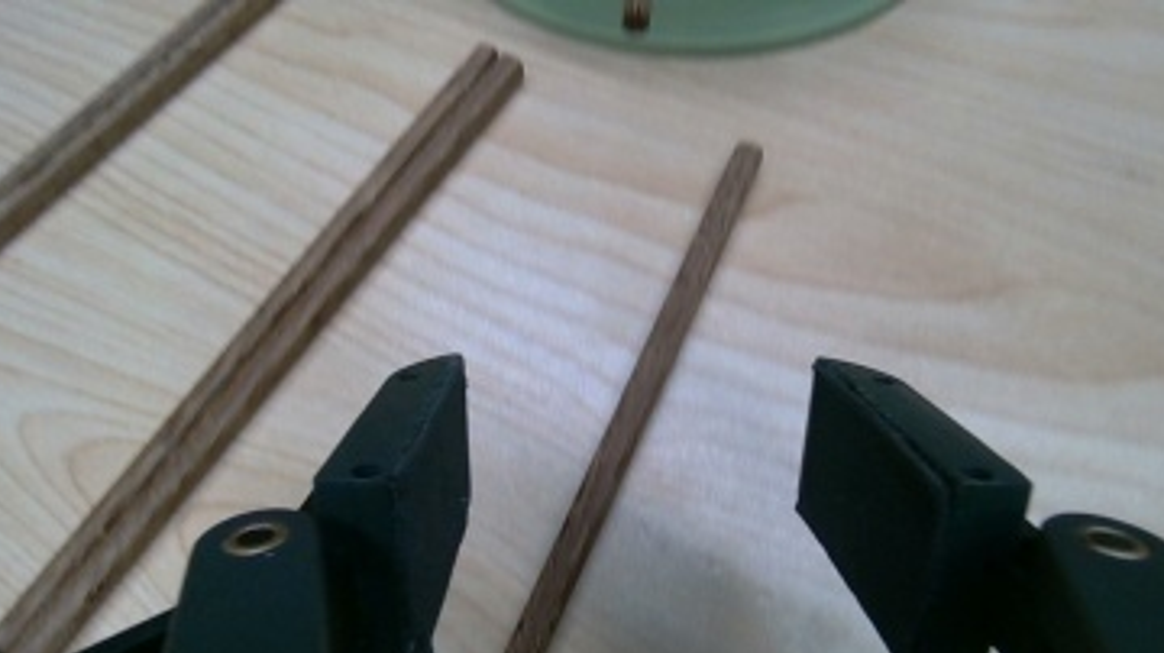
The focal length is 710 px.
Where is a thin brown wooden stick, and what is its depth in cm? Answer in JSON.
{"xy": [105, 547], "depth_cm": 13.0}
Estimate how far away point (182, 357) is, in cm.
15.2
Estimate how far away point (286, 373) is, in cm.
14.9
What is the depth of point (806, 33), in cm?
18.9
